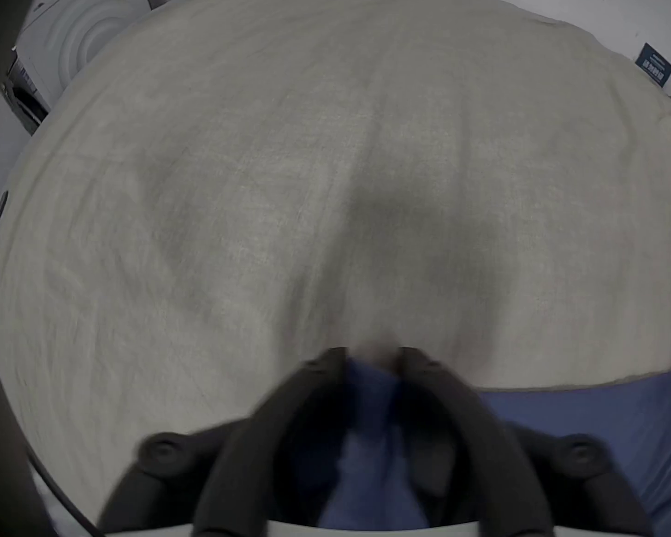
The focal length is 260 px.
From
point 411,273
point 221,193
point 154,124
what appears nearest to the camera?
point 411,273

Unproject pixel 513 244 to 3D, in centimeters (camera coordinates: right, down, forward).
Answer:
(9.1, -1.0, 11.2)

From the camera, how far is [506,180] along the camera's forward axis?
124 millimetres

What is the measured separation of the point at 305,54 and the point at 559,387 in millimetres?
305

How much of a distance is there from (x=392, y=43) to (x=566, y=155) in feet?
0.621

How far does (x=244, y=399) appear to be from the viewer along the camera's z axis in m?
0.105

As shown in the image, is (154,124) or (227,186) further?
(154,124)

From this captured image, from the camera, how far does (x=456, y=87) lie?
0.153 meters

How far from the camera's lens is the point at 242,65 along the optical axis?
0.186 metres

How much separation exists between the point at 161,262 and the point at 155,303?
0.91 inches

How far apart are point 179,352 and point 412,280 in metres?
0.118

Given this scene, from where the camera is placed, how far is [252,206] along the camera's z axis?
0.434 ft

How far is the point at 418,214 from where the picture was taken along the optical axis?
0.401 feet

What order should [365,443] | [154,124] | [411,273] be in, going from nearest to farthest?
[365,443] → [411,273] → [154,124]

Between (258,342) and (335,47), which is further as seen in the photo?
(335,47)

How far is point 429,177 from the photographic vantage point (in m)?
0.128

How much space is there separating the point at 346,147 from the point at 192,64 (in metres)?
0.240

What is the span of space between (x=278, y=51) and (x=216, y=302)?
0.229 m

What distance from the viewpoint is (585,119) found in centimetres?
13.9

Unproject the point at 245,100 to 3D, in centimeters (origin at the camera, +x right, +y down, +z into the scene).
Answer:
(-7.3, -12.3, 16.4)

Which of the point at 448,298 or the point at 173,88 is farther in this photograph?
the point at 173,88

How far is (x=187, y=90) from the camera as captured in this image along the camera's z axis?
0.598 ft

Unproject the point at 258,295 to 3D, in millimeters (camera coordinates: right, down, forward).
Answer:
(-36, 13, 118)
